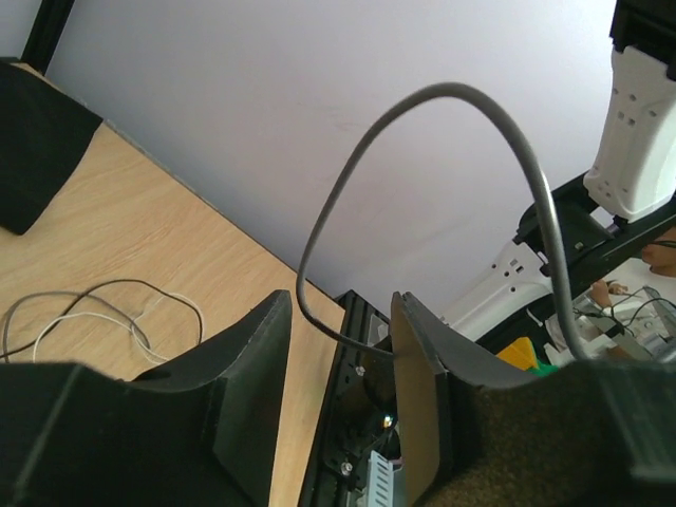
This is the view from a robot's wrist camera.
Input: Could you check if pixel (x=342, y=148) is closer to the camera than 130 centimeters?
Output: Yes.
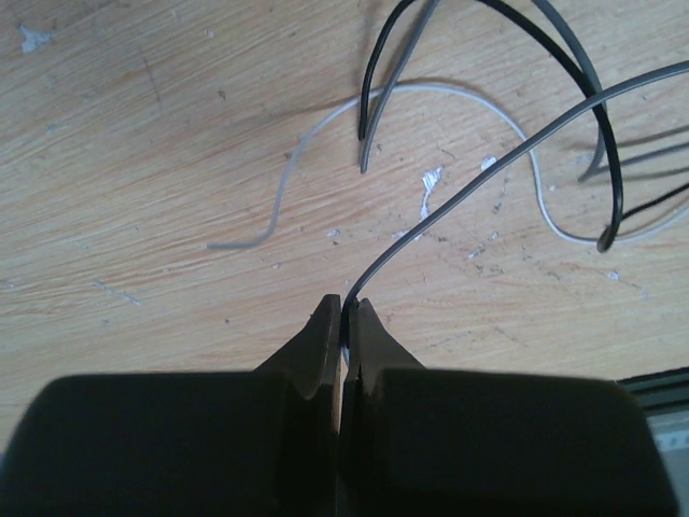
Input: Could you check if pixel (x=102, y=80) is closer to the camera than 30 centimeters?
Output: Yes.
